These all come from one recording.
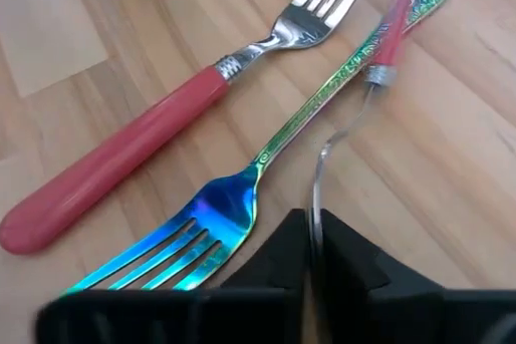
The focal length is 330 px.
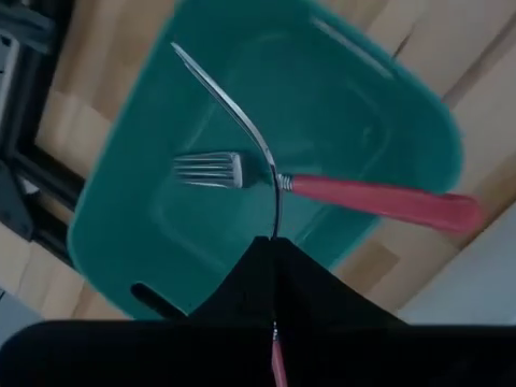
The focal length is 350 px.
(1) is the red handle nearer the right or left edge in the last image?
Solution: right
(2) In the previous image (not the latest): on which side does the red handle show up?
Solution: left
